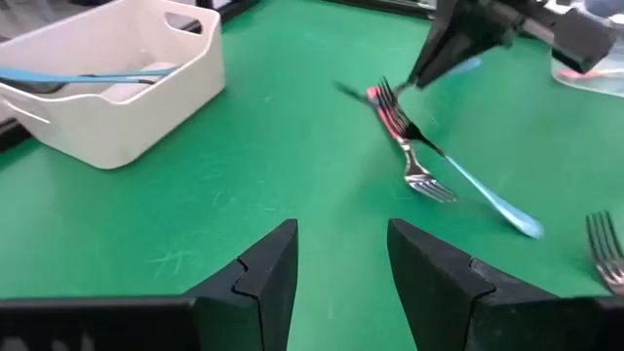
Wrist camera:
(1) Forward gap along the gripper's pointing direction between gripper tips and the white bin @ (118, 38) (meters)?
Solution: 0.314 m
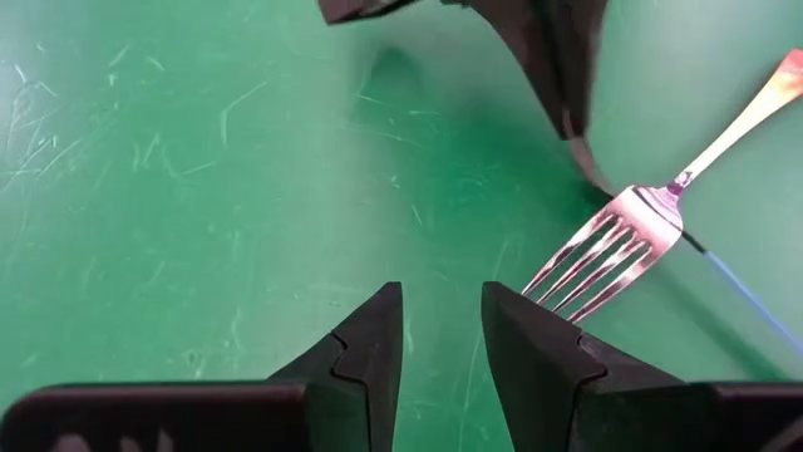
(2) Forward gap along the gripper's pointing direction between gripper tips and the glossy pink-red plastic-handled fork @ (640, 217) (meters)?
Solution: 0.056 m
